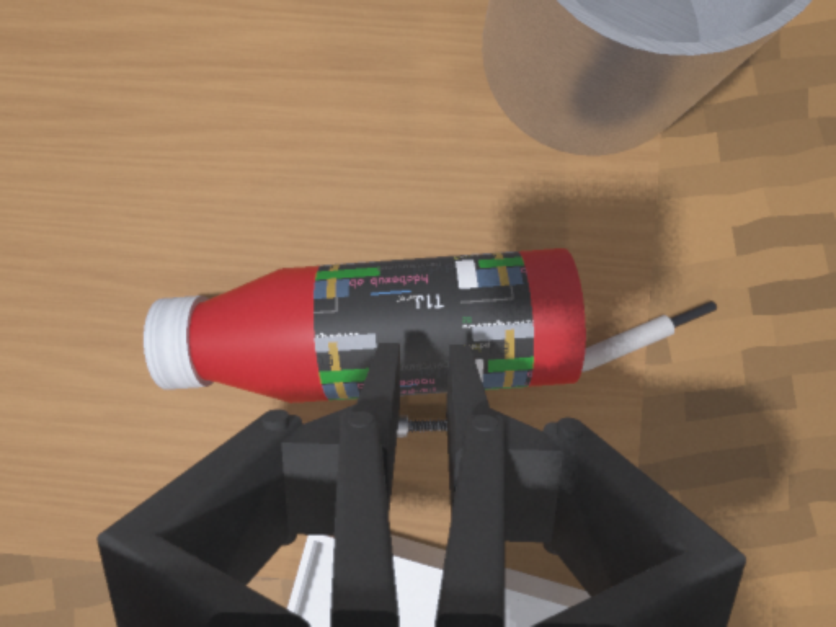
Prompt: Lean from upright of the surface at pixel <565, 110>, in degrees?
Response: about 0 degrees

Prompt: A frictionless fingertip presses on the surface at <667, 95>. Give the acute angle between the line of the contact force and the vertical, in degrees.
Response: about 90 degrees

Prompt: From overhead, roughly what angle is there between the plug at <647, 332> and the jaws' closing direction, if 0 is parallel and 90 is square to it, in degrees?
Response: about 25 degrees

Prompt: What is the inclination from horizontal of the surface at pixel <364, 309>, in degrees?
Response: about 15 degrees

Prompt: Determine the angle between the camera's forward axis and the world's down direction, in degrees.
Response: about 2 degrees

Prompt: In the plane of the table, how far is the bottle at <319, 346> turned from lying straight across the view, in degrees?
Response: about 4 degrees

